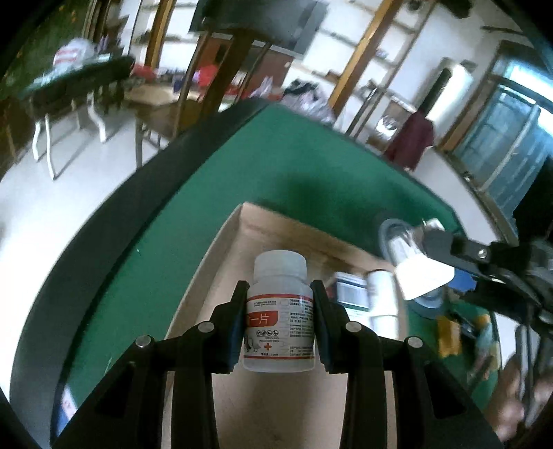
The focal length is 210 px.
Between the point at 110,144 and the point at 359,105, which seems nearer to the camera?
the point at 110,144

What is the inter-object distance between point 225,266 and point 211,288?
26 millimetres

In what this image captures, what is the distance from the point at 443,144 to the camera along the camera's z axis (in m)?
1.373

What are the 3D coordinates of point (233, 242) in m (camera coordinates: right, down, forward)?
(-0.041, 0.008, 0.193)

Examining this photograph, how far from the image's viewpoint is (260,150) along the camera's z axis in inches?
12.86

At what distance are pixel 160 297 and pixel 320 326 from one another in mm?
124

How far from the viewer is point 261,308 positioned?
0.091 meters

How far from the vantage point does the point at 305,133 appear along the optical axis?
44.4 centimetres

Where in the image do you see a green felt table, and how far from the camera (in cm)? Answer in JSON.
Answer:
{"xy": [276, 173], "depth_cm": 29.9}

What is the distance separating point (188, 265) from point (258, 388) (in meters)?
0.114

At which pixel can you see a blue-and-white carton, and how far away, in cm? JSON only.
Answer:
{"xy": [350, 293], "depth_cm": 16.4}

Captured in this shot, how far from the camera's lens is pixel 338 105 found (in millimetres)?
1658

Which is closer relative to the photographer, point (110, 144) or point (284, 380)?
point (284, 380)

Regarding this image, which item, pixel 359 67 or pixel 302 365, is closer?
pixel 302 365

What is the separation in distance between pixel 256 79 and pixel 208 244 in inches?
82.27

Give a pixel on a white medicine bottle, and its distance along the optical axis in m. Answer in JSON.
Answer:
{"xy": [280, 311], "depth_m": 0.090}

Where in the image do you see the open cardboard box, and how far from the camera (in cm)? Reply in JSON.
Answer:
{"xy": [224, 256], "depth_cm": 17.9}

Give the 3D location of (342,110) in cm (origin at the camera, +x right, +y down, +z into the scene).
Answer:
(61.1, -117.1, 169.3)

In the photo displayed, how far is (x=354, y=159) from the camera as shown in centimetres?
45.5

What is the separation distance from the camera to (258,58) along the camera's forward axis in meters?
0.695

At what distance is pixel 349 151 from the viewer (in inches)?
18.93
